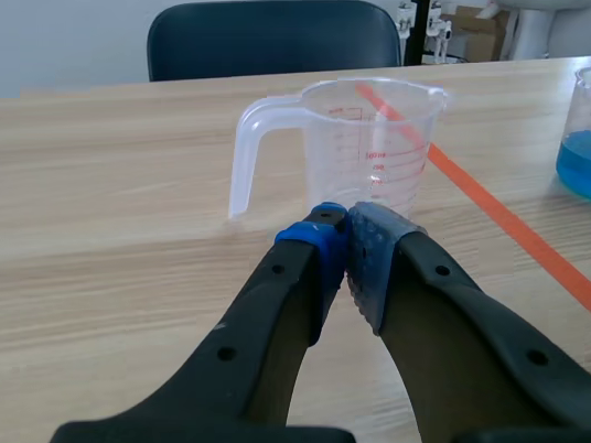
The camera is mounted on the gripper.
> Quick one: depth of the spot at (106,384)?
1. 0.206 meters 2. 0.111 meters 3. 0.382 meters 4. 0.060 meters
1. 0.206 meters
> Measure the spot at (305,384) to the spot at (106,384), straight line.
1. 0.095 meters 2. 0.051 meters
1. 0.095 meters
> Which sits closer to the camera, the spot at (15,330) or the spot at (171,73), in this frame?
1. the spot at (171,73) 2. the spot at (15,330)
2. the spot at (15,330)
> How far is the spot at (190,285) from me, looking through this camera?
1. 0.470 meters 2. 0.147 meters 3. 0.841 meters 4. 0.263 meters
4. 0.263 meters
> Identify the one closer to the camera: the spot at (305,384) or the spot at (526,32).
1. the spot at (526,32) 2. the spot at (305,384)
2. the spot at (305,384)
